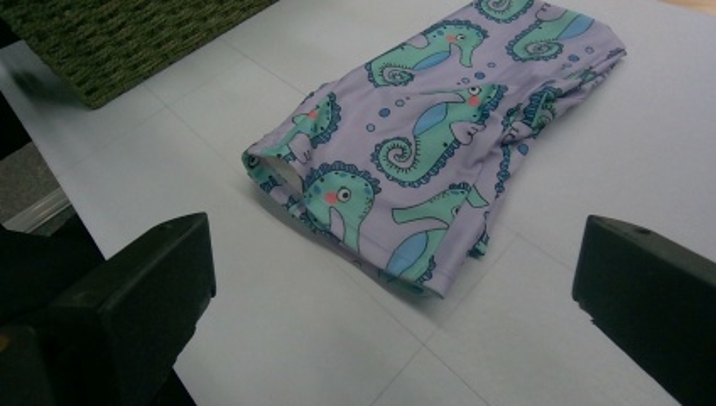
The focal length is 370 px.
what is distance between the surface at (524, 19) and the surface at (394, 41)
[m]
Approx. 0.117 m

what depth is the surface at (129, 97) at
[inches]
Approx. 13.7 in

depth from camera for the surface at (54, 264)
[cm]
Approx. 27.7 cm

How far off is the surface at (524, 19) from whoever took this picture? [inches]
Approx. 12.8 in

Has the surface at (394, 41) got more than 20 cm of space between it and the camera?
Yep

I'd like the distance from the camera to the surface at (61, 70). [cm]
Approx. 31.0 cm

